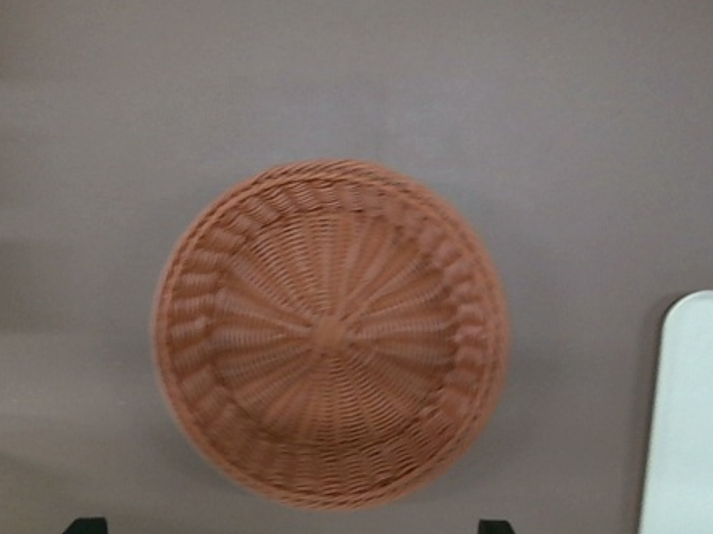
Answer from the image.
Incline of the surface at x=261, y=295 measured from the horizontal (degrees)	1 deg
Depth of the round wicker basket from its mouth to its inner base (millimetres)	49 mm
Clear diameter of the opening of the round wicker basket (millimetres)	273 mm
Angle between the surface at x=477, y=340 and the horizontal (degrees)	56 deg
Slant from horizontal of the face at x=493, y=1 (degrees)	0 deg
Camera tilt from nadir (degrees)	3 deg
